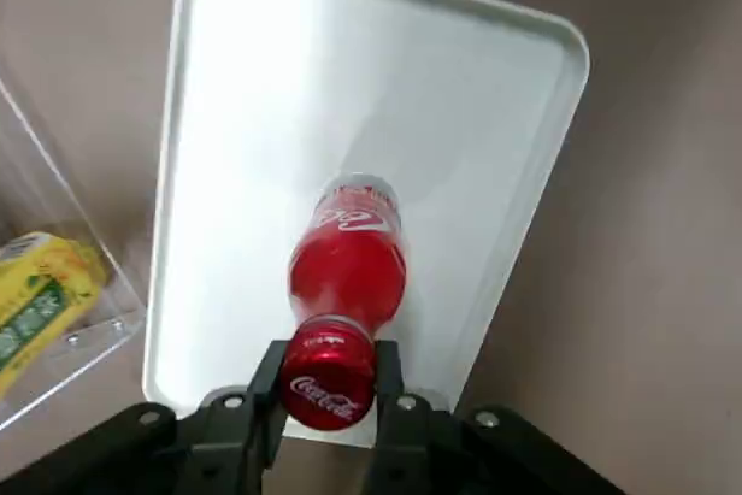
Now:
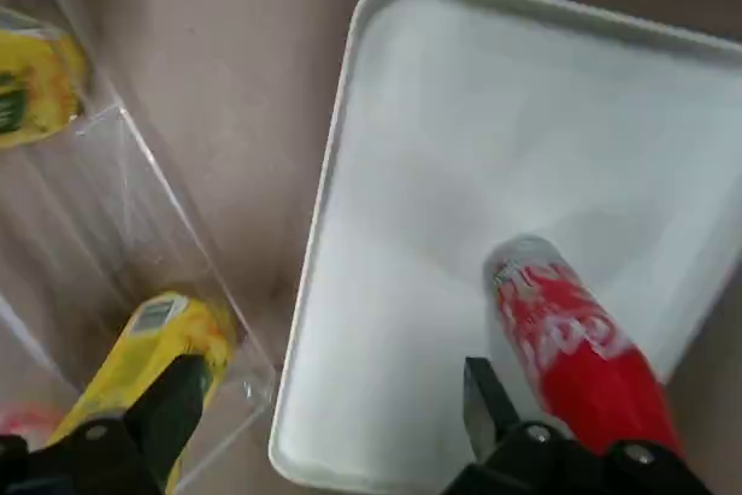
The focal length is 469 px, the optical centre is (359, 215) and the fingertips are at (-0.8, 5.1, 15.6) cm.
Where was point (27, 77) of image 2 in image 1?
out of view
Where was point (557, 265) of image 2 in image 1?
[372, 188]
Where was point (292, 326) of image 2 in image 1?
[154, 248]
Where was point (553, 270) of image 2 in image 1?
[365, 190]
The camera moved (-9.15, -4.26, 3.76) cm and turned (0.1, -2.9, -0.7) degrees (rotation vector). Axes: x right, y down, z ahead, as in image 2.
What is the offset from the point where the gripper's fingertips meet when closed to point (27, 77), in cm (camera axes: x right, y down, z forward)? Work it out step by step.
Same point in image 1: out of view, so can't triangulate
Depth by eye ~ 21.7 cm
Right of the camera ~ -15.6 cm
Down from the camera ~ -6.4 cm
From the fingertips = (right, down, depth) - fingertips = (-15.6, -6.4, 21.7) - (-0.8, 5.1, 15.6) = (-14.8, -11.5, 6.1) cm
Would closing now pinch that exact spot? no
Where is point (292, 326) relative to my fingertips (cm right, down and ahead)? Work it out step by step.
Same point in image 1: (154, 248)
Lens distortion: small
Without the rotation = (154, 248) rotated by (-0.1, 2.9, 0.7) degrees = (181, 246)
Shift in x = 181 - 292 = -111 px
Pixels from centre = 181 - 359 = -178 px
Depth = (focal length * move right - pixels from centre * move ahead) / shift = (469 * (-9.15) - (-178) * 3.76) / (-111) = (-4291.35 - (-669.28)) / (-111) = -3622.07 / (-111) = 32.6 cm
Right of the camera = (x - centre x) * depth / focal length = (292 - 359) * 32.6 / 469 = -4.7 cm
Down from the camera = (y - centre y) * depth / focal length = (326 - 215) * 32.6 / 469 = 7.7 cm
From the fingertips = (right, down, depth) - fingertips = (-4.7, 7.7, 32.6) - (-0.8, 5.1, 15.6) = (-3.9, 2.6, 17.0) cm
Would closing now pinch that exact spot? no
